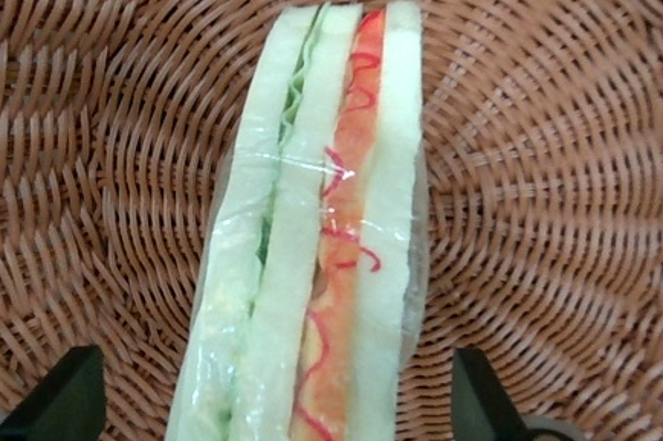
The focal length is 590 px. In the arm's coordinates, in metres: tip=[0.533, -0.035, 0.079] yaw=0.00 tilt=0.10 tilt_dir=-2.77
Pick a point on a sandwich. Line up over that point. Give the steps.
Sandwich: pixel (315, 283)
Spot straight below the gripper: (282, 357)
Error right in the picture ≈ 0.011 m
Error up in the picture ≈ 0.030 m
Picture right, in the arm's axes = (cos(yaw), sin(yaw)) = (cos(0.00), sin(0.00)) = (1.000, 0.000)
Picture up, in the arm's axes = (-sin(yaw), cos(yaw)) = (0.000, 1.000)
Move = error right × picture right + error up × picture up = 0.011 × (1.000, 0.000) + 0.030 × (0.000, 1.000) = (0.011, 0.030) m
New position = tip + move = (0.533, -0.035) + (0.011, 0.030) = (0.544, -0.005) m
Length of the move = √(0.011² + 0.030²) = 0.032 m
Lined up to begin with (within 0.02 m)? 0.032 ≥ 0.02, so no
